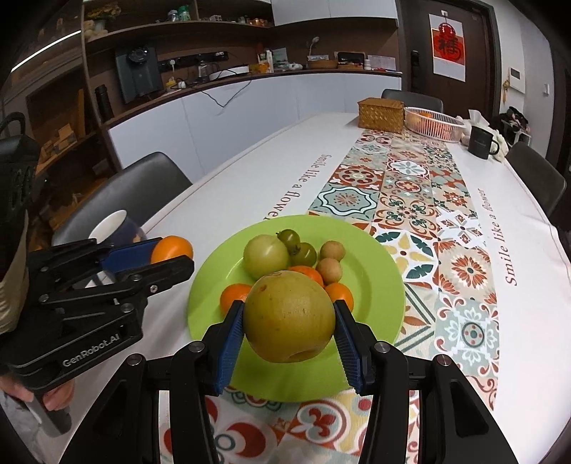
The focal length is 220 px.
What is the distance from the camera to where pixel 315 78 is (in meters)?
1.419

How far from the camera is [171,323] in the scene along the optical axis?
0.694 feet

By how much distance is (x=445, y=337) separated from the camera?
16.0 cm

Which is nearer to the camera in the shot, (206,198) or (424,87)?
(206,198)

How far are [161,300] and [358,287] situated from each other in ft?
0.759

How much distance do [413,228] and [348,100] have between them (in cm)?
166.8

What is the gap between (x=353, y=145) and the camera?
526mm

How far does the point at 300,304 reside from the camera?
0.301 feet

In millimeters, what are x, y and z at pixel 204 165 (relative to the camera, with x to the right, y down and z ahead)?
(-437, -414, 1028)

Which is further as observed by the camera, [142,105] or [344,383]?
[142,105]

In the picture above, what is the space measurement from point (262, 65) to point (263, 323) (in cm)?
180.0

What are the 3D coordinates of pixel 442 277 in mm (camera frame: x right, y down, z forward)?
(179, 37, 210)

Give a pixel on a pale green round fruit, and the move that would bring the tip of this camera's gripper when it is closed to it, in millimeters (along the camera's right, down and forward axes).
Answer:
(266, 255), offset (-23, -27, 85)

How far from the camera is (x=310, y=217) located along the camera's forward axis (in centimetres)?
28.1

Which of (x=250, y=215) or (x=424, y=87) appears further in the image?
(x=424, y=87)

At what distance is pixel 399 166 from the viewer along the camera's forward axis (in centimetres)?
41.8

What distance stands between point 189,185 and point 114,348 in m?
0.502

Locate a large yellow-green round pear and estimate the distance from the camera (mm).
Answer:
(290, 315), 91 mm

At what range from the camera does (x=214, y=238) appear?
1.014 feet
